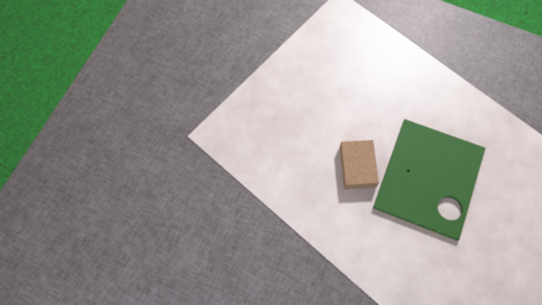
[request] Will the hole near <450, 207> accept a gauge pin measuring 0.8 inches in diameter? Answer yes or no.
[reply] Yes
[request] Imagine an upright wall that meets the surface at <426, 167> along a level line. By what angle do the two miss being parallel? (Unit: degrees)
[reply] About 90 deg
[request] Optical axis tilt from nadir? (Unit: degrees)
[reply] About 21 deg
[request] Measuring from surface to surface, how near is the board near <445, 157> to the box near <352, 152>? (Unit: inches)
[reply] About 0.2 inches
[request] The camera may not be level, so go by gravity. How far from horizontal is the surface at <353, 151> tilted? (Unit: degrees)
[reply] About 0 deg
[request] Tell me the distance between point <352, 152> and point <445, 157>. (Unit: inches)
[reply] About 5.7 inches
